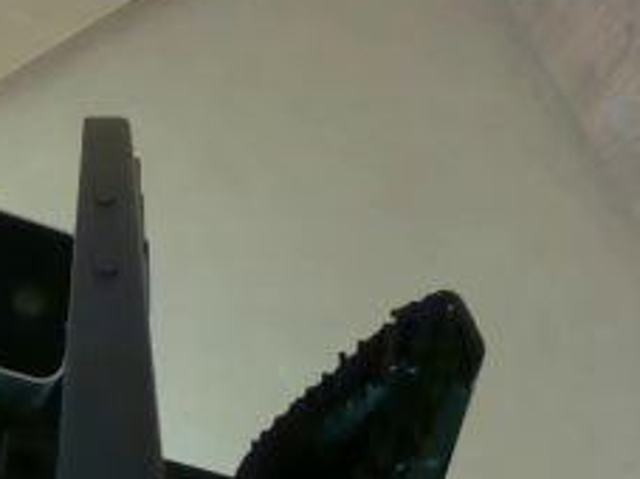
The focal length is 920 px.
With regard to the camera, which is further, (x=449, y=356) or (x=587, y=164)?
(x=587, y=164)

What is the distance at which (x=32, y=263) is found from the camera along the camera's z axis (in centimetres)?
21.3

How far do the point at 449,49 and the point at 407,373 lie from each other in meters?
0.790

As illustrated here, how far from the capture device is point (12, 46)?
2.667 ft

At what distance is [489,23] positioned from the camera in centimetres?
91.0

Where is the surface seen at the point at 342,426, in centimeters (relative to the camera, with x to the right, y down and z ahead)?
(0.3, 3.2, 16.0)

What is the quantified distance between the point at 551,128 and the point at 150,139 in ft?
1.208

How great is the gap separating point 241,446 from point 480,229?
29.8cm

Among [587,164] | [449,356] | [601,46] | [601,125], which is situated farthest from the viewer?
[587,164]

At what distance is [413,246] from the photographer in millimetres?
886

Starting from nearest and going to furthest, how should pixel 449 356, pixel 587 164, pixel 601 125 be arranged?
pixel 449 356 < pixel 601 125 < pixel 587 164

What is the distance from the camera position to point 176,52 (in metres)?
0.900

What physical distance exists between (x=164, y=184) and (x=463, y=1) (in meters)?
0.323

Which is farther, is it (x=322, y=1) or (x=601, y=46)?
(x=322, y=1)

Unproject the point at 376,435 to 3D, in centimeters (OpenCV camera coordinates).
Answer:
(0.9, 3.2, 15.1)

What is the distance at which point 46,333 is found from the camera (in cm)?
20.6

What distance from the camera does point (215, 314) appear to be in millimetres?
877

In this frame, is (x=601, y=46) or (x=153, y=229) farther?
(x=153, y=229)

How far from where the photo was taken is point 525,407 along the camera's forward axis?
2.840ft

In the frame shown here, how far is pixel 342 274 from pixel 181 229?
0.521 feet

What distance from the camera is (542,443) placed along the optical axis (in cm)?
86.2

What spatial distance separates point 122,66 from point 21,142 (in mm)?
126

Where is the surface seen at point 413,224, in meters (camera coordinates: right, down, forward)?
(0.081, -0.013, 0.888)
